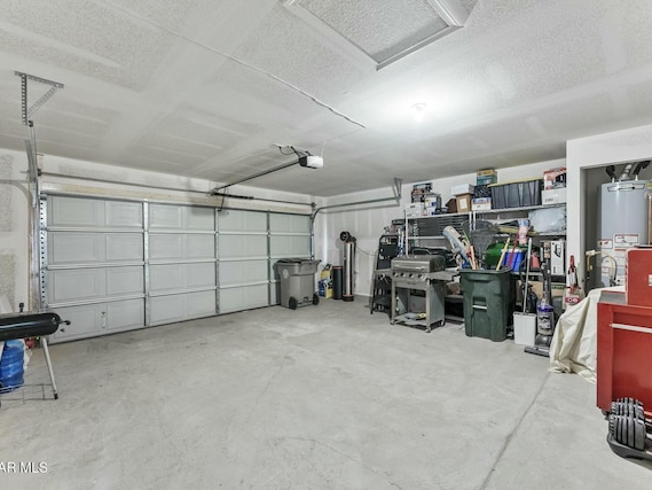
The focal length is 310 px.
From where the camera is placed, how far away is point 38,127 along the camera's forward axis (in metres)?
3.30

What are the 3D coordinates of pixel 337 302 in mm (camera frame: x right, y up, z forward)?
(270, -1310, 7023)

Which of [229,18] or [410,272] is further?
[410,272]

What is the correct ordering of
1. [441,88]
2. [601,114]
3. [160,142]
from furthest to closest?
1. [160,142]
2. [601,114]
3. [441,88]

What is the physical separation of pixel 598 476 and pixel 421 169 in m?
4.35

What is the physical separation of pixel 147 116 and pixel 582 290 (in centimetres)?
516

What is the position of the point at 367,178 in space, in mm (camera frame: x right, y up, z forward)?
(803, 1284, 5911)

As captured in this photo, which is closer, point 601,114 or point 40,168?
point 601,114

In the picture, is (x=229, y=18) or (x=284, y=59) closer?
(x=229, y=18)

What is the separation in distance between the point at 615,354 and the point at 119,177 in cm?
627

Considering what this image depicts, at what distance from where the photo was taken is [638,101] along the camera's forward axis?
2.65 m

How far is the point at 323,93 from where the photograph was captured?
8.30 feet

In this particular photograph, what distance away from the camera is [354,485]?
5.43 ft

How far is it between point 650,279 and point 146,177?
621cm

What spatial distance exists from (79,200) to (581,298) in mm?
6725

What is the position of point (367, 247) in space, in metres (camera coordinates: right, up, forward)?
(0.97, -0.05, 7.17)

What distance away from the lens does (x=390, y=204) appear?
6.71 metres

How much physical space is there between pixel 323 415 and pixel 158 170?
464cm

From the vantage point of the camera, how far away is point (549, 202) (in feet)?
13.6

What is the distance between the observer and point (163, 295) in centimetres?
532

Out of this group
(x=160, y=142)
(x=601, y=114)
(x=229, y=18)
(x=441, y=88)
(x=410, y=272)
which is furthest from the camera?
(x=410, y=272)

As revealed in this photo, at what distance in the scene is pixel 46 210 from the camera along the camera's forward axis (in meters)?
4.31

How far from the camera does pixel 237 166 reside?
489 centimetres
